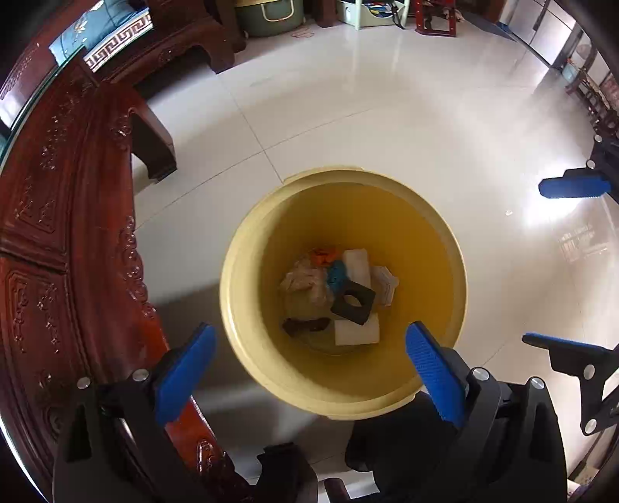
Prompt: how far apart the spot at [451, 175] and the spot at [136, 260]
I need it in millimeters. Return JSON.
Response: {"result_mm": 730}

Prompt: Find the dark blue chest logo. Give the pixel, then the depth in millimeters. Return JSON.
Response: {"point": null, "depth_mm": null}

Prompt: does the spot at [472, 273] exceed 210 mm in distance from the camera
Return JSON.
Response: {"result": true}

